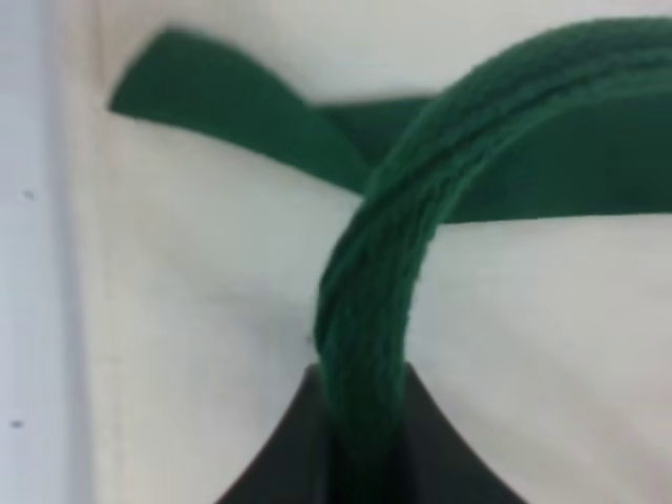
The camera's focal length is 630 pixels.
The spot at pixel (x=278, y=376): less than 20 inches from camera?
Yes.

Is the spot at pixel (x=238, y=193) in excess of 4.3 inches from the lens?
Yes.

The spot at pixel (x=438, y=18) — depth? Answer in inches. A rough figure will do. Number only.
8

How far does the spot at pixel (x=438, y=18) sit from the spot at pixel (x=278, y=376)? Answer in inches. A rough figure will do. Number only.
5

What depth does the camera see the spot at pixel (x=44, y=146) at? Answer in inches. A rough figure will do. Number only.
9

I need to know: is the spot at pixel (x=263, y=40) over 6 inches from the camera?
Yes.

